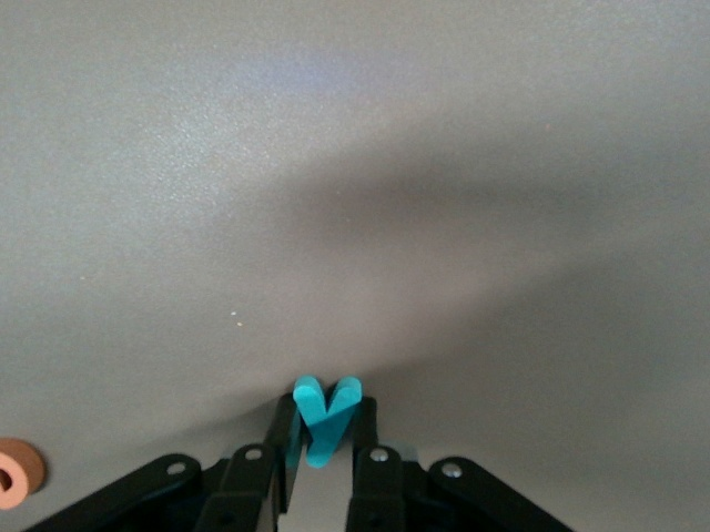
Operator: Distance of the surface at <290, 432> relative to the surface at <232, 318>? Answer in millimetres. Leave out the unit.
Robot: 44
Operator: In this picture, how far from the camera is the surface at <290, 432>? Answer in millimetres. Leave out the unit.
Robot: 135
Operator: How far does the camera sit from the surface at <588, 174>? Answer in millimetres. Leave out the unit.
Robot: 139
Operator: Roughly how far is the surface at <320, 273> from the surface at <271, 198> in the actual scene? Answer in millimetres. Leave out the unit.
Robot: 30
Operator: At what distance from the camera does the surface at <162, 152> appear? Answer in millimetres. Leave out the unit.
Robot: 139
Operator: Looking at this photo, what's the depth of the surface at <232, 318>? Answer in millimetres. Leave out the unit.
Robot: 150
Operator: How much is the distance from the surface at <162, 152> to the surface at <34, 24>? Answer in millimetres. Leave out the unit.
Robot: 53
